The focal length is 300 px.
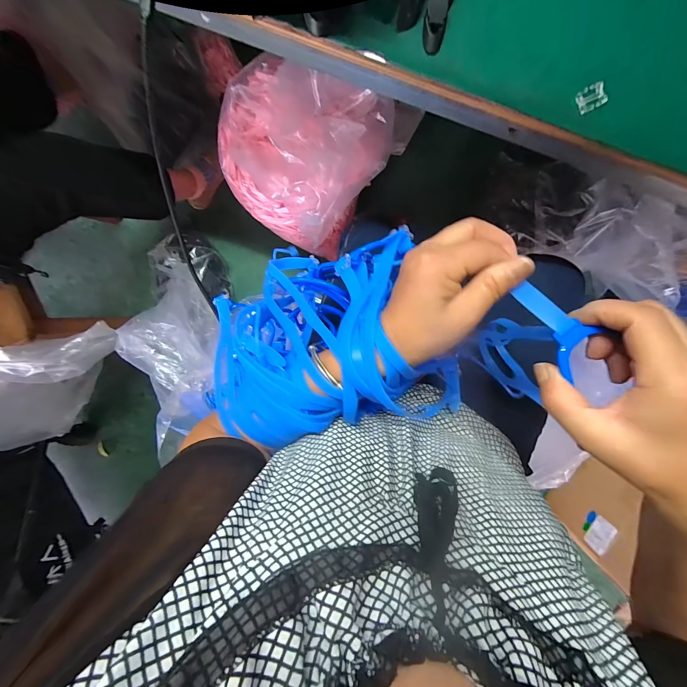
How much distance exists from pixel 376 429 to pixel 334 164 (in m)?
0.593

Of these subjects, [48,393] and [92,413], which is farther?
[92,413]

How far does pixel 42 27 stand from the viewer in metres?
0.709

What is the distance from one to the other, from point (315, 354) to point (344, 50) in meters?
0.258

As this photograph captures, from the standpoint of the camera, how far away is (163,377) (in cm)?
68.4

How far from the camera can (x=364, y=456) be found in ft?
0.803

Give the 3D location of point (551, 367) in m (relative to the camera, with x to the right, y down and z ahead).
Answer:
(0.138, 0.016, 0.201)

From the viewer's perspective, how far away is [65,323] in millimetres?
726

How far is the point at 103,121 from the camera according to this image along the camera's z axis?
823mm

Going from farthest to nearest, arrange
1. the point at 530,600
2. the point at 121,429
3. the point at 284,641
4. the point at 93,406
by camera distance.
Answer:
the point at 121,429
the point at 93,406
the point at 530,600
the point at 284,641

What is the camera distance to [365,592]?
155mm

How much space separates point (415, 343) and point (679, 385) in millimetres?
134

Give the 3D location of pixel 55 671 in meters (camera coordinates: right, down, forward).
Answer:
(-0.110, 0.125, 0.115)

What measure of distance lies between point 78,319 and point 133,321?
17.2 cm

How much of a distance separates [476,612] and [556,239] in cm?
91.9

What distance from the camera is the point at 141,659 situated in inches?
4.75

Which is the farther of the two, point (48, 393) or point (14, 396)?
point (48, 393)

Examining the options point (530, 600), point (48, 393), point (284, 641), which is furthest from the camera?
point (48, 393)

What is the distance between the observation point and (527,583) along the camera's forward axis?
185 millimetres

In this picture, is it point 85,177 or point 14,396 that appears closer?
point 14,396

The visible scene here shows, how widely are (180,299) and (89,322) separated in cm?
25.0

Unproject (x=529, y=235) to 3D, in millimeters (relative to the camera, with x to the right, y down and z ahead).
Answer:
(501, -292, 817)

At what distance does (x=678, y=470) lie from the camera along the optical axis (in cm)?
16.2
